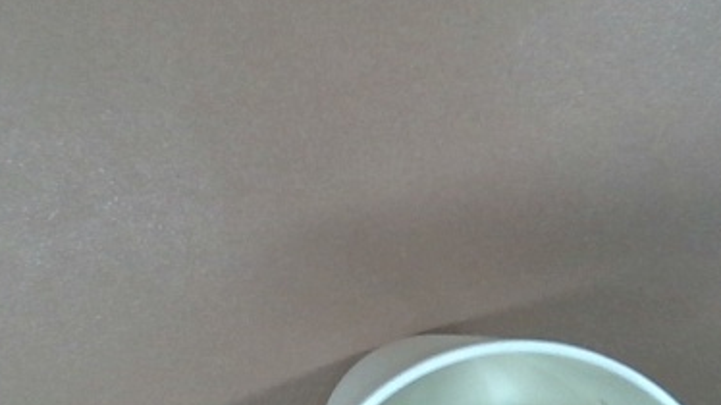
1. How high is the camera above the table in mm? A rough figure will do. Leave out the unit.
203
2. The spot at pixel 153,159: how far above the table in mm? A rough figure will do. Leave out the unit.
0
